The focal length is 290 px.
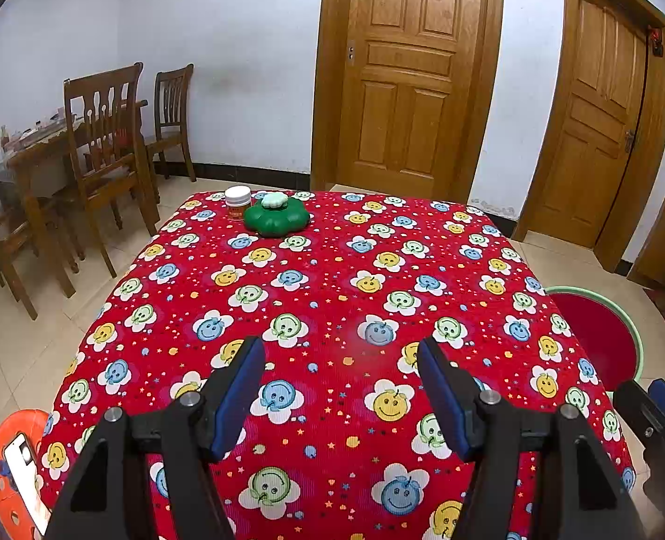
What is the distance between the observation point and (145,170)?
1.239 meters

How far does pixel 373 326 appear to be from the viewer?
0.263 m

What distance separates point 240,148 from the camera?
178.4cm

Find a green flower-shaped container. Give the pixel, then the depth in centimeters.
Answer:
(278, 220), 37.8 centimeters

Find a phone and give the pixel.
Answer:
[25,477]

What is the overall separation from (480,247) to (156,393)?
445 millimetres

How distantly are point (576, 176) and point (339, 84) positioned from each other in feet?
5.540

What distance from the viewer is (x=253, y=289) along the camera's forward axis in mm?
296

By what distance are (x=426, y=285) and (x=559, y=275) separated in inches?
61.24

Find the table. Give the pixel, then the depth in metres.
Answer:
(329, 285), 0.310 metres

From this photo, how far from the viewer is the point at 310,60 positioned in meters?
1.309

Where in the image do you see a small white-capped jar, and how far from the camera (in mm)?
[238,202], 399 mm

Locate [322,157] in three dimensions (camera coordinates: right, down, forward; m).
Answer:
(-0.065, -0.700, 1.696)

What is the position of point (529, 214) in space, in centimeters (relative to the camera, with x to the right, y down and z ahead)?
(119.3, -33.8, 143.3)

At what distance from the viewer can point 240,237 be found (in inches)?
14.84

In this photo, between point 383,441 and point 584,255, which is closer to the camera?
point 383,441

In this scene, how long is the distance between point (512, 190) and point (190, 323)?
172.0 centimetres

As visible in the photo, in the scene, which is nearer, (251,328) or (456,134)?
(251,328)

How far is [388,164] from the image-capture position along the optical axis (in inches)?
69.42

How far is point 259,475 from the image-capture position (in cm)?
15.3

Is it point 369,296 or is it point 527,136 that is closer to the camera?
point 369,296
